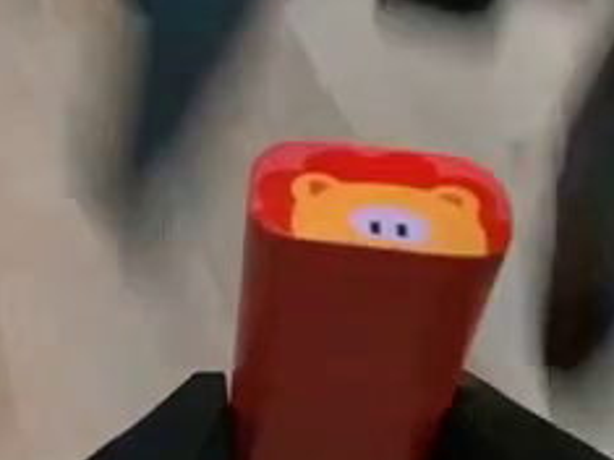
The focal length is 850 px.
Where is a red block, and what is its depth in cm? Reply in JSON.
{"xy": [380, 223], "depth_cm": 7.6}
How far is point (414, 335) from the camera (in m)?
0.08
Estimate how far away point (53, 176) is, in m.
0.31
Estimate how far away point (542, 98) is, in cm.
31.3
